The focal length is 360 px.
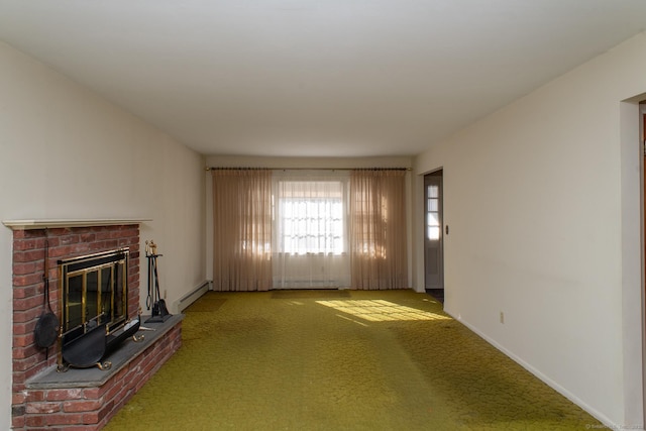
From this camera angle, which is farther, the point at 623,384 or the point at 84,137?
the point at 84,137

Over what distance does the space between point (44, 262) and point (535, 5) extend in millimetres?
3353

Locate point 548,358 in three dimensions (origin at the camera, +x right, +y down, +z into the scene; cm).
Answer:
(186, 118, 296)

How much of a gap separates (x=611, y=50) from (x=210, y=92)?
116 inches

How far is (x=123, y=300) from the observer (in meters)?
3.49

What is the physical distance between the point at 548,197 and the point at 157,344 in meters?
3.60

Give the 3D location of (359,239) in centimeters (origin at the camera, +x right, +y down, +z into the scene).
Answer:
(68, 45, 661)

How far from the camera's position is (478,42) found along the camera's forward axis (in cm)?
222

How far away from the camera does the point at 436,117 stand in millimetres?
3953

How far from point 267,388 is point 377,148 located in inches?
157

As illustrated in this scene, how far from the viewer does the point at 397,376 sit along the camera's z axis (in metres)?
3.12

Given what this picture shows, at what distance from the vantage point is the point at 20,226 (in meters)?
2.25

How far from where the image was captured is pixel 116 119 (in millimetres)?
3502

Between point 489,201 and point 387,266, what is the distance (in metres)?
3.04

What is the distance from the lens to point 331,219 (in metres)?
6.68

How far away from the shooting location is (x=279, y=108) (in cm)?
356

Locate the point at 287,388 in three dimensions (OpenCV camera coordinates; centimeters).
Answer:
(-29, 140, 291)

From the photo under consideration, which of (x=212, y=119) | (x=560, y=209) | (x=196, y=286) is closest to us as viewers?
(x=560, y=209)

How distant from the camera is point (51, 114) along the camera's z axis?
263 centimetres

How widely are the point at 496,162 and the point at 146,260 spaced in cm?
403

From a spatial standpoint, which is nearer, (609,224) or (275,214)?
(609,224)

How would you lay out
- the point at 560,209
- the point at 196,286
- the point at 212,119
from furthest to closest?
the point at 196,286 → the point at 212,119 → the point at 560,209

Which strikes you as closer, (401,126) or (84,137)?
(84,137)
